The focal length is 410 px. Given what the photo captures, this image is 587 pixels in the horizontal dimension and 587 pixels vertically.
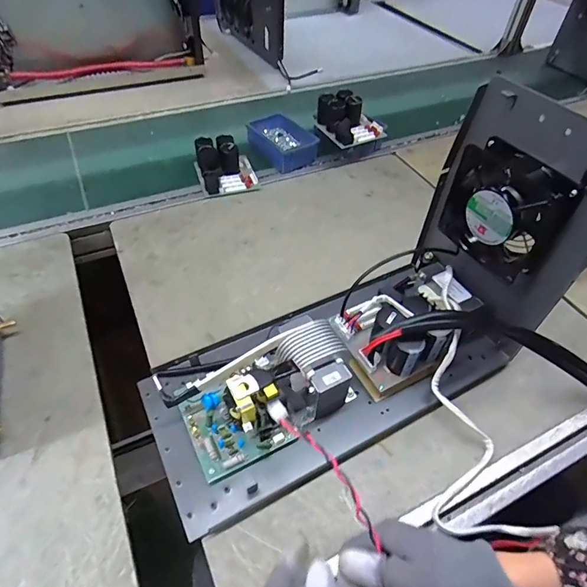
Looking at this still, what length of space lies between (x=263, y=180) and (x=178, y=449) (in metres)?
0.535

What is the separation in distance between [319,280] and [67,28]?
1.077 meters

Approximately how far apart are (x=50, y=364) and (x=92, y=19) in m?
1.054

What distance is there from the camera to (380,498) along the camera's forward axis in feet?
1.440

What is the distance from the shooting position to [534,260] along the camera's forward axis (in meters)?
0.471

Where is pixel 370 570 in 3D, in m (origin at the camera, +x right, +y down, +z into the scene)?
(0.060, 0.215, 0.319)

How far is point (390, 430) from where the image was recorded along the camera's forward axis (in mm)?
484

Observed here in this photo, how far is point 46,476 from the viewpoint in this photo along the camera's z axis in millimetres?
442

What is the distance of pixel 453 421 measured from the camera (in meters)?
0.495

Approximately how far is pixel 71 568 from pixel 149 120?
35.51 inches

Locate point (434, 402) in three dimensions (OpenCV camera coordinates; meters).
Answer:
(0.173, 0.133, 0.501)

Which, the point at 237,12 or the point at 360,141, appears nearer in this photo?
the point at 360,141

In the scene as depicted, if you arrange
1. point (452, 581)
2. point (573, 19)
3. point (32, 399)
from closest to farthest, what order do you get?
1. point (452, 581)
2. point (32, 399)
3. point (573, 19)

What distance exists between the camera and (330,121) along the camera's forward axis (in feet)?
2.742

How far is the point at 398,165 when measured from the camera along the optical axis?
88.0 centimetres

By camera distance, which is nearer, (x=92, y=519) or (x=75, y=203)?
(x=92, y=519)

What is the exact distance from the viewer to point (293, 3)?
167.8cm

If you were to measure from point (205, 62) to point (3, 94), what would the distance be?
499 millimetres

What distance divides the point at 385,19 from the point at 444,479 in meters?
1.831

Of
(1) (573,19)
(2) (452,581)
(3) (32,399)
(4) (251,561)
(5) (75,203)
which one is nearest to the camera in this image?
(2) (452,581)

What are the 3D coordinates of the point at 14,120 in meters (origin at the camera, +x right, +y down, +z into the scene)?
(-0.641, -0.397, 0.944)

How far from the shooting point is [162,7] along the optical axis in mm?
1098

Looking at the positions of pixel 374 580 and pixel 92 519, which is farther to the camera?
pixel 92 519
